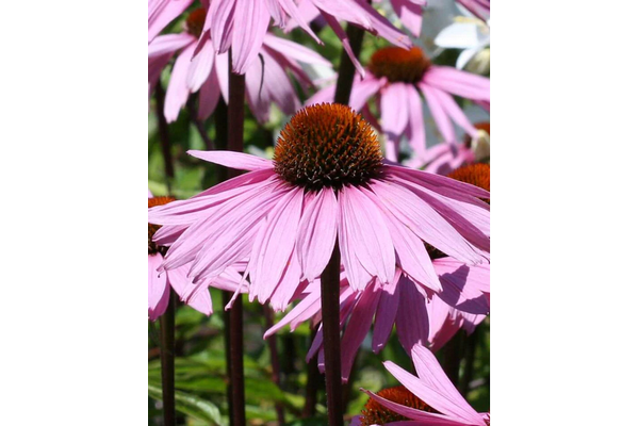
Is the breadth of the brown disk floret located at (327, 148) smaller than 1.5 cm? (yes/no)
No

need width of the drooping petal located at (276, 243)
Something like 1.1 cm.

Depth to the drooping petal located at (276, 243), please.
It's roughly 40.6 cm from the lens.

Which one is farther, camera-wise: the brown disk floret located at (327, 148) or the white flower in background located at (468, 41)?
It would be the white flower in background.

